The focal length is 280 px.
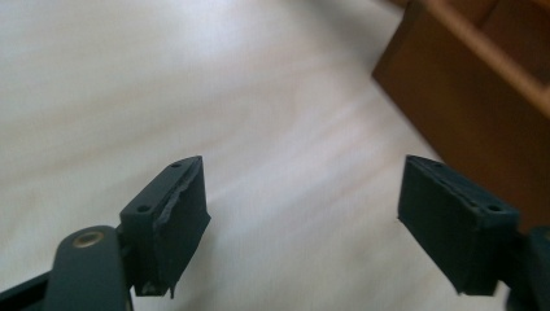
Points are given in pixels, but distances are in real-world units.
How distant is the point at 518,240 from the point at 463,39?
0.298ft

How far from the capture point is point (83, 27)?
15.8 centimetres

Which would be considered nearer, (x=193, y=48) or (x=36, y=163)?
(x=36, y=163)

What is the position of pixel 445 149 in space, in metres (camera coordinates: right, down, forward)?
(0.087, -0.003, 0.142)

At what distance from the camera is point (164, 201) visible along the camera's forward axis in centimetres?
6.9

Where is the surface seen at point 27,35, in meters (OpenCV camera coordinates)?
(-0.132, -0.064, 0.150)

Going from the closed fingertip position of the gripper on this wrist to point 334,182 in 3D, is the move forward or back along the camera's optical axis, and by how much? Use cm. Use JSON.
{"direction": "forward", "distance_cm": 2.1}

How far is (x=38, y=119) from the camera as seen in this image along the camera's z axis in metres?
0.13

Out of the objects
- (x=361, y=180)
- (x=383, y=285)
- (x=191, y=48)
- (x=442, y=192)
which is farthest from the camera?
(x=191, y=48)

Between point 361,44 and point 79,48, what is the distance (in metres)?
0.17

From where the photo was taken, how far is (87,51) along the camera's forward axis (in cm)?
15.1

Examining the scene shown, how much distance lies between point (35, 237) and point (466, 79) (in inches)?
7.34

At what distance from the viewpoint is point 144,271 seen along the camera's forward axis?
64 millimetres

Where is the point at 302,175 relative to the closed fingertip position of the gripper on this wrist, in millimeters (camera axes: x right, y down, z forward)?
(3, 3, 20)

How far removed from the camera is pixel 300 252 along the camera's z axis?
116 millimetres

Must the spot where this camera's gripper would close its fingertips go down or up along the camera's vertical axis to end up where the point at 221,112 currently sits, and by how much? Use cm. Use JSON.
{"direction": "up", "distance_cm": 2.9}

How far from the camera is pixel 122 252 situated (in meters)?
0.06

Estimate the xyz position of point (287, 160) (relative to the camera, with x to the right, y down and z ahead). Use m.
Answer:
(0.007, 0.002, 0.135)

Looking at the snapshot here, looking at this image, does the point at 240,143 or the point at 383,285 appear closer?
the point at 383,285

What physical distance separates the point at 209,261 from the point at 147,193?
0.05 metres

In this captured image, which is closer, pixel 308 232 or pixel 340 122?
pixel 308 232

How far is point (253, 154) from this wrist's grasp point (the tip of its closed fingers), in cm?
3.1

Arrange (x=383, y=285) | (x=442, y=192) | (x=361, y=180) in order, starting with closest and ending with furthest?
(x=442, y=192) < (x=383, y=285) < (x=361, y=180)

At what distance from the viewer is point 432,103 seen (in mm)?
141

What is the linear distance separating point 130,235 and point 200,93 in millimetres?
99

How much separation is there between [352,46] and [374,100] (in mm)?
45

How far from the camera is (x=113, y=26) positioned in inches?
6.35
